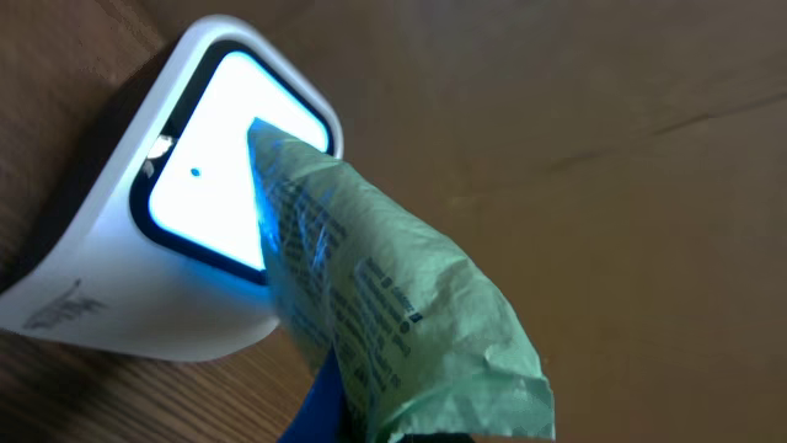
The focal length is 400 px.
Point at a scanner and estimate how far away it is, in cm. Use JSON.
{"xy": [100, 283], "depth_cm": 12.5}
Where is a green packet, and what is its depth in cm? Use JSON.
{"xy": [394, 321], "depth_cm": 7.2}
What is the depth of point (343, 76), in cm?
23.9
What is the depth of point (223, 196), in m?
0.15
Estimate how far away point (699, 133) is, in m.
0.21
